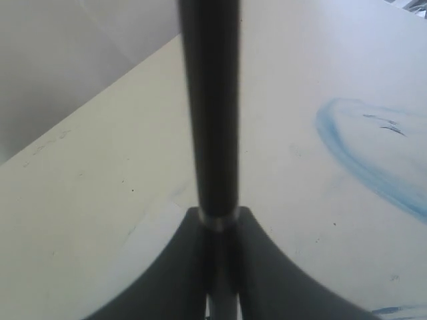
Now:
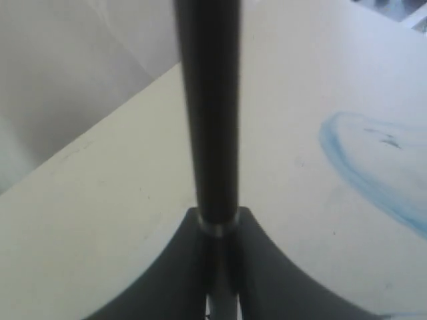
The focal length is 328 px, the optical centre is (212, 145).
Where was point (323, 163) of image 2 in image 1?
[320, 151]
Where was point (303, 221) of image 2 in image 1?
[302, 212]
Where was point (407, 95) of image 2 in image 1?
[406, 78]
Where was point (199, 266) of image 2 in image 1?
on the gripper
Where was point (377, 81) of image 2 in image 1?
[374, 64]
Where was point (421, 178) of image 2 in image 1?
[423, 165]
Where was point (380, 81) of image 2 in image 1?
[377, 64]
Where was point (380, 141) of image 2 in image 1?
[380, 127]
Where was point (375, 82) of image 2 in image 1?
[372, 65]
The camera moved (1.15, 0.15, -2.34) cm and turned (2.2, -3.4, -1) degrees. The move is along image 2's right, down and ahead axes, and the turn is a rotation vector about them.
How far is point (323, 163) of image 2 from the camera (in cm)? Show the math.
In image 1: (320, 151)
Lens distortion: small
With the camera's turn undone = (320, 151) rotated by (-2.2, 3.4, 1) degrees = (342, 166)
Disparity in x = 342 - 323 = 19 px
Pixels from centre = 342 - 212 = 130 px
Depth = (focal length * move right - pixels from centre * move ahead) / disparity = (328 * 1.15 - 130 * (-2.34)) / 19 = (377.2 - (-304.2)) / 19 = 681.4 / 19 = 35.9 cm
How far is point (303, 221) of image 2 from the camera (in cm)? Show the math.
In image 1: (302, 212)
Lens distortion: small
With the camera's turn undone = (302, 212) rotated by (-2.2, 3.4, 1) degrees = (323, 228)
Disparity in x = 323 - 303 = 20 px
Pixels from centre = 323 - 212 = 111 px
Depth = (focal length * move right - pixels from centre * move ahead) / disparity = (328 * 1.15 - 111 * (-2.34)) / 20 = (377.2 - (-259.74)) / 20 = 636.94 / 20 = 31.8 cm
